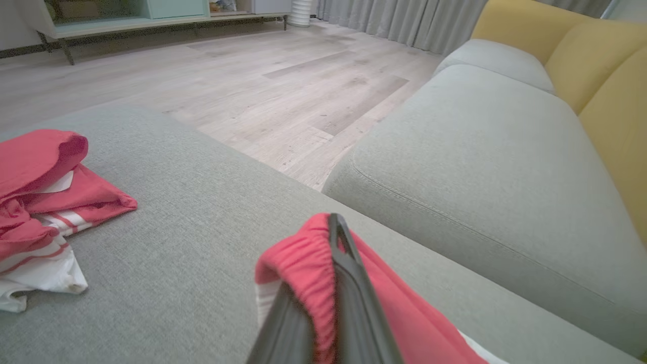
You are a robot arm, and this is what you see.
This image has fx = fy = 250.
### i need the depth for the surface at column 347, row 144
Estimated at 111.2 cm.

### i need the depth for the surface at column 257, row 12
Estimated at 211.8 cm.

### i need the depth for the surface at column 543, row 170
Estimated at 46.0 cm.

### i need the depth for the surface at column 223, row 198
Estimated at 28.1 cm.

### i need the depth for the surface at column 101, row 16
Estimated at 146.9 cm.

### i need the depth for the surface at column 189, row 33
Estimated at 202.2 cm.

